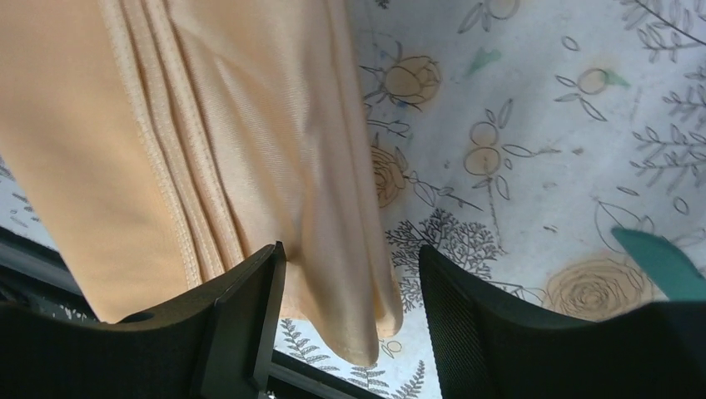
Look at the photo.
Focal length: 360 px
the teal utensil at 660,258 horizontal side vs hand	right
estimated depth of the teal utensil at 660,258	135 mm
